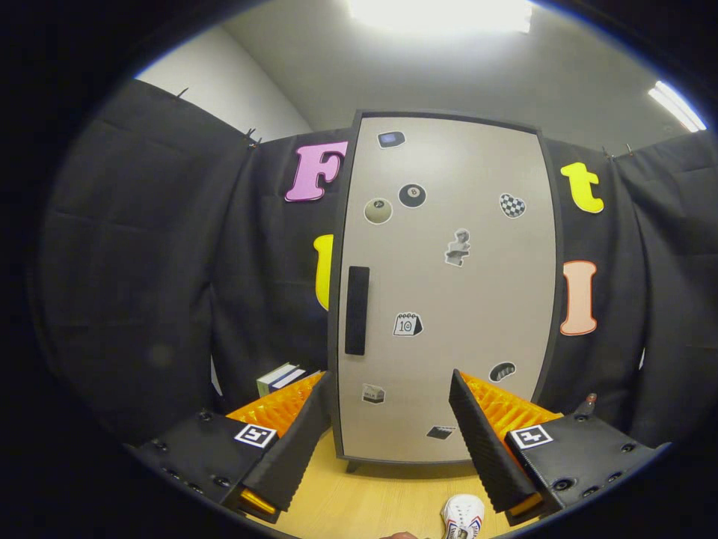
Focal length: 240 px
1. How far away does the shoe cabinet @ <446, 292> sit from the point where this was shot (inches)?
13.0 in
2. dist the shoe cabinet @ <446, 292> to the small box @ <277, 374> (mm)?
521 mm
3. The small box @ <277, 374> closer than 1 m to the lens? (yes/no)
yes
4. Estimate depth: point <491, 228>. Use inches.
12.5 in
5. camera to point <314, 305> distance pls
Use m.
0.816 m
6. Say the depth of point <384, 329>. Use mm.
349 mm
